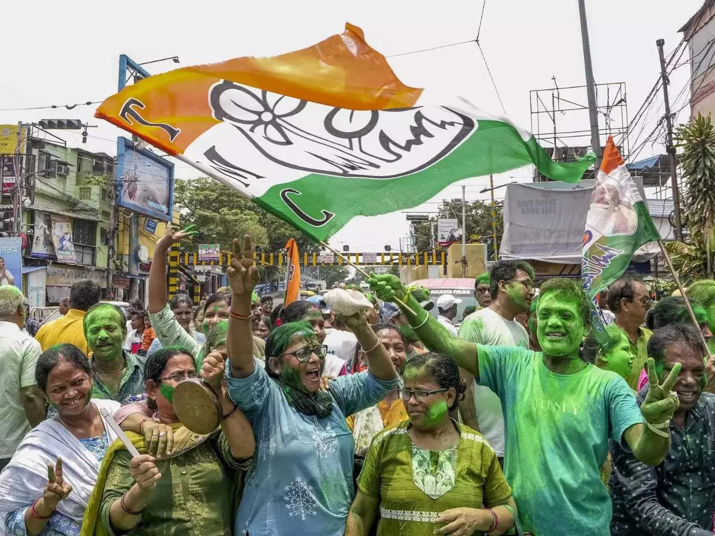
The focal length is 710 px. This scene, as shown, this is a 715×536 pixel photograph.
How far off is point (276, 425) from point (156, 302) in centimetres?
193

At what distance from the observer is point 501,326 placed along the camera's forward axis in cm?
428

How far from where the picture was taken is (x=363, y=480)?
9.46ft

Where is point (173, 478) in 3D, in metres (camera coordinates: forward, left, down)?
(2.89, 0.75, 0.86)

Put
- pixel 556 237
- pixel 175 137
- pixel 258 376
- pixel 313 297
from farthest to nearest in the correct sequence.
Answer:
pixel 556 237 → pixel 313 297 → pixel 175 137 → pixel 258 376

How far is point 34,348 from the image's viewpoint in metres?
4.69

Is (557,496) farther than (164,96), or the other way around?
(164,96)

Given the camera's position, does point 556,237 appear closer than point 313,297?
No

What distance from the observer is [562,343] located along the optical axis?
9.65ft

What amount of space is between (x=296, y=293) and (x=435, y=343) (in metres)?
3.92

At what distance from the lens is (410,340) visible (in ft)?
15.3

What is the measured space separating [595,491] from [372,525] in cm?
90

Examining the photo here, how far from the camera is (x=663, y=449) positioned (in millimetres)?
2480

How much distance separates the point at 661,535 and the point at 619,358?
1.64 m

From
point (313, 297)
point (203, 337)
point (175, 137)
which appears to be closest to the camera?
point (175, 137)

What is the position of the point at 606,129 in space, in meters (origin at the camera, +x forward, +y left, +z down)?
(13.98, -4.93, -2.74)

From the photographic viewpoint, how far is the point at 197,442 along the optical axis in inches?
116

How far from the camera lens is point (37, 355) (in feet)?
15.3

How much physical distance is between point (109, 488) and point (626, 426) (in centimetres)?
205

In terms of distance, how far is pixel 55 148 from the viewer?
32250 mm

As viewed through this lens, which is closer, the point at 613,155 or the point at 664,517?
the point at 664,517

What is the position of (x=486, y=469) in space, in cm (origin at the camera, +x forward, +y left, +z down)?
(282, -51, 80)

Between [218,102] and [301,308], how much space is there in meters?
1.31
